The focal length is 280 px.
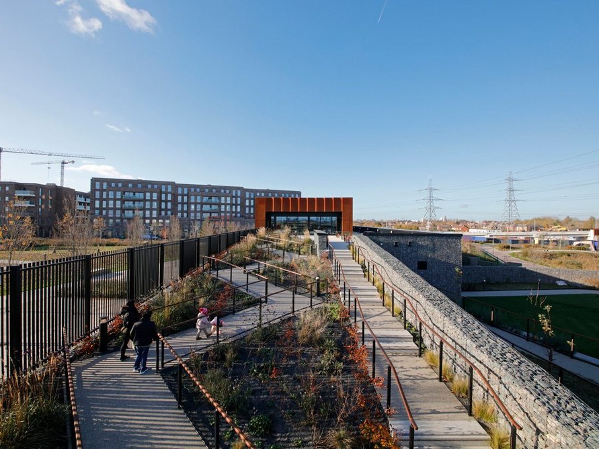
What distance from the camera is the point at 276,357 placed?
6.60m

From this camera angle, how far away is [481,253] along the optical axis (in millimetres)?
38825

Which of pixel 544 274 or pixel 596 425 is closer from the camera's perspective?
pixel 596 425

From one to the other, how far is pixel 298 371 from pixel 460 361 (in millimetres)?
3423

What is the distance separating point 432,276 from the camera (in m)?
22.8

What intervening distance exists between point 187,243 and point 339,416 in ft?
35.5

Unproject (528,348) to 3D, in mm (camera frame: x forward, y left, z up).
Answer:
(12852, -10748, -5836)

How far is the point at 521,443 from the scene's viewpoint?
397 centimetres

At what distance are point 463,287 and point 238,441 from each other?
2889cm

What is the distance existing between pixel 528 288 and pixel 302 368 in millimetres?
30744

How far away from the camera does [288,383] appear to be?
5.66 m

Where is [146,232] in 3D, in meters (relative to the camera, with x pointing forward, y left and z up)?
(73.73, 40.73, -2.20)

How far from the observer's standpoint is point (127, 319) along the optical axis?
21.6ft

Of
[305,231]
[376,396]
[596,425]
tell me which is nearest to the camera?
[596,425]

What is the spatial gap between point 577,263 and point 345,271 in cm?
4146

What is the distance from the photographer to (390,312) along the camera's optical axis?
28.8ft

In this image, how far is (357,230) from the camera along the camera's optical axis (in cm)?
3594

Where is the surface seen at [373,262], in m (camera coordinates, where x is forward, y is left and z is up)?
(11.67, -3.14, -1.63)

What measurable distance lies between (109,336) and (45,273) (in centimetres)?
269

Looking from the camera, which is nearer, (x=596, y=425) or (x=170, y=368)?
(x=596, y=425)

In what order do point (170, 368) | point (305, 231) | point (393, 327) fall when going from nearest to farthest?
point (170, 368), point (393, 327), point (305, 231)

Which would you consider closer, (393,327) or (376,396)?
(376,396)

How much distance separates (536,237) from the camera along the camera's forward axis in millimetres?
63178
